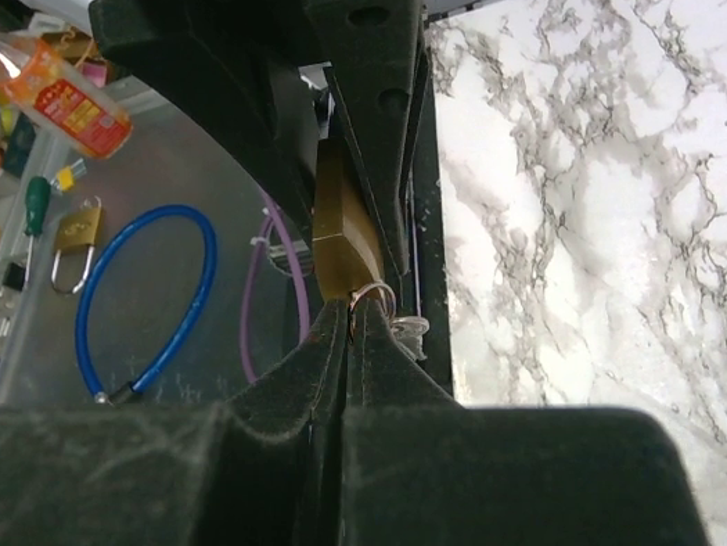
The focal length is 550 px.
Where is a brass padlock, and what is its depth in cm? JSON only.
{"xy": [81, 226], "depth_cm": 66.1}
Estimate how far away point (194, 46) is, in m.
0.108
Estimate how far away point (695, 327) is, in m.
0.375
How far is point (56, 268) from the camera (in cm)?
65.5
